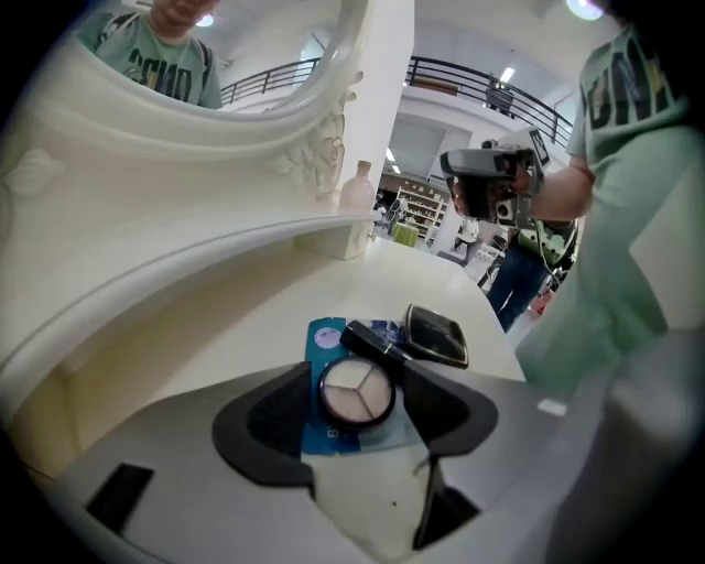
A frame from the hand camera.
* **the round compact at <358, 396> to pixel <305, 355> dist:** 5.6 centimetres.
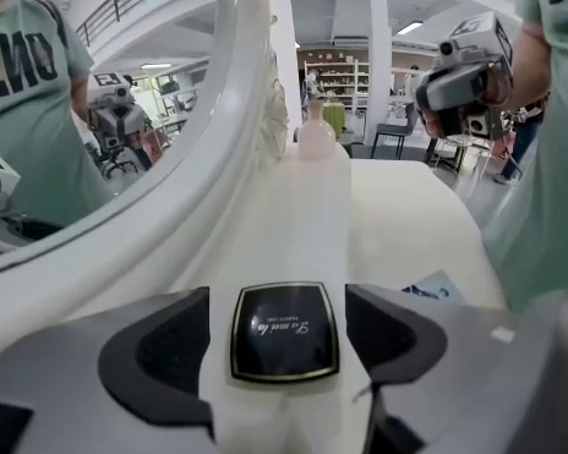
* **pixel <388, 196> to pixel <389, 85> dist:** 258.7 centimetres.
